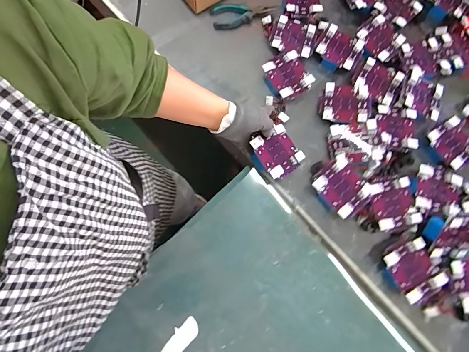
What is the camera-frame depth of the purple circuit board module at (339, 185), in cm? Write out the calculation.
Edges: (320, 169), (363, 206)
True size across the line of sight ≈ 11.1 cm
Size in the image = √((363 − 320)² + (206 − 169)²) = 57 px
Focal length ≈ 290 px
Depth = focal length × true size ÷ size in the image = 290 × 11.1 ÷ 57 = 56.5 cm
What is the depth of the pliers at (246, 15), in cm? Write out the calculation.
Edges: (208, 11), (273, 11)
True size across the line of sight ≈ 15.1 cm
Size in the image = 273 − 208 = 65 px
Depth = focal length × true size ÷ size in the image = 290 × 15.1 ÷ 65 = 67.4 cm
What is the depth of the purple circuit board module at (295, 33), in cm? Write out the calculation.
Edges: (271, 30), (313, 44)
True size across the line of sight ≈ 10.0 cm
Size in the image = √((313 − 271)² + (44 − 30)²) = 44 px
Depth = focal length × true size ÷ size in the image = 290 × 10.0 ÷ 44 = 65.9 cm
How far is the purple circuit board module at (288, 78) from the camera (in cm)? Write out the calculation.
Edges: (275, 56), (301, 93)
True size across the line of sight ≈ 9.9 cm
Size in the image = √((301 − 275)² + (93 − 56)²) = 45 px
Depth = focal length × true size ÷ size in the image = 290 × 9.9 ÷ 45 = 63.8 cm
